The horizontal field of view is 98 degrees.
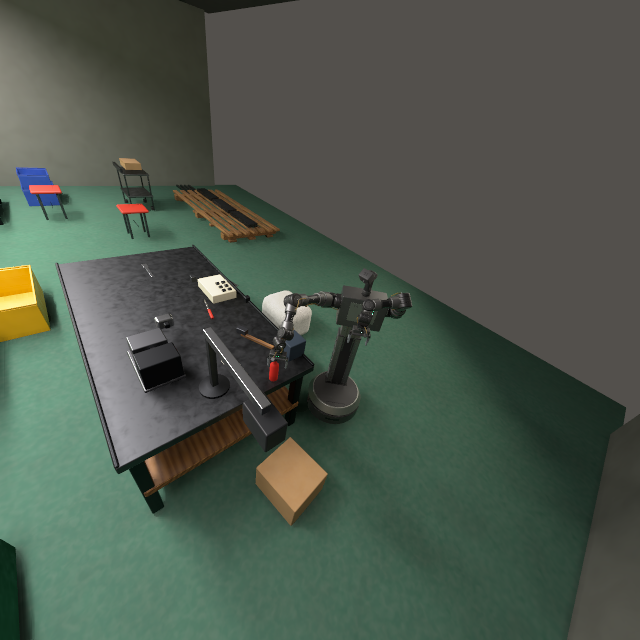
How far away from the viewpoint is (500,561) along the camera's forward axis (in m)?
2.08

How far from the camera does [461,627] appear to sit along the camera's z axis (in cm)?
176.7

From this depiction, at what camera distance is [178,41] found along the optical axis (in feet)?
22.16

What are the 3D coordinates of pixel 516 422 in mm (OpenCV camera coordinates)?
(2283, 1191, 3190)

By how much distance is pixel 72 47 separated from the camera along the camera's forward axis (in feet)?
18.99

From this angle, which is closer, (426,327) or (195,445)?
(195,445)

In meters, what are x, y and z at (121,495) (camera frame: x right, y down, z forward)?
(-1.464, 1.294, 2.025)

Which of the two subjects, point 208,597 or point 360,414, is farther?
point 360,414

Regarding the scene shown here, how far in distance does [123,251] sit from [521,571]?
6.44 m

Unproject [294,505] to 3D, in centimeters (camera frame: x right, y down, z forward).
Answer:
(-17.7, 129.1, 191.1)

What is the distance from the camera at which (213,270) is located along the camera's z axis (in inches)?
123.29

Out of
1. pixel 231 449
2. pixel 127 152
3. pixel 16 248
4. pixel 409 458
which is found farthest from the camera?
pixel 127 152

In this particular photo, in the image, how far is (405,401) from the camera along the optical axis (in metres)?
3.17

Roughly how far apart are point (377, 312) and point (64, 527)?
259.7 centimetres

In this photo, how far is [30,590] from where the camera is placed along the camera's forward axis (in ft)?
5.24

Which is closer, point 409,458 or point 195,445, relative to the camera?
point 195,445

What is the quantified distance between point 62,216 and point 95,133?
9.089 ft

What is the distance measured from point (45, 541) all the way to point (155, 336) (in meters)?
1.45

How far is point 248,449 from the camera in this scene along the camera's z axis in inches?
96.14

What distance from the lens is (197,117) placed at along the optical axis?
25.670 feet

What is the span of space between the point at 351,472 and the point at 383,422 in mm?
664

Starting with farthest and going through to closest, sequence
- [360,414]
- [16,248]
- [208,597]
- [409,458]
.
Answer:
[16,248], [360,414], [409,458], [208,597]

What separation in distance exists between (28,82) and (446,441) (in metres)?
9.98
